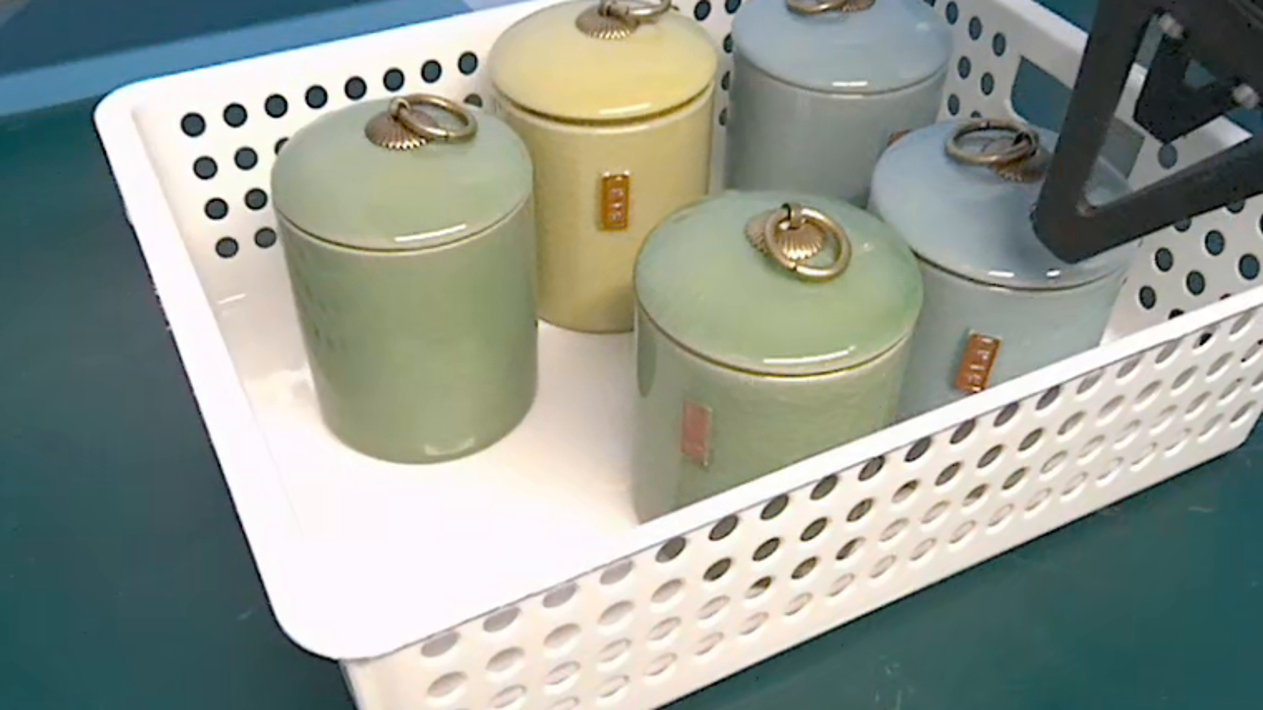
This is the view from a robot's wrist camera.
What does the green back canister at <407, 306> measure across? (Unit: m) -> 0.073
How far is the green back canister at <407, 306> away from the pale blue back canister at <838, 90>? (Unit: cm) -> 16.2
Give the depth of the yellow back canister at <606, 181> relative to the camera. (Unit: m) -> 0.376
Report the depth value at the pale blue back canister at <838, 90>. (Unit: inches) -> 14.8
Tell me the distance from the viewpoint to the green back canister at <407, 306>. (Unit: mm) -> 328
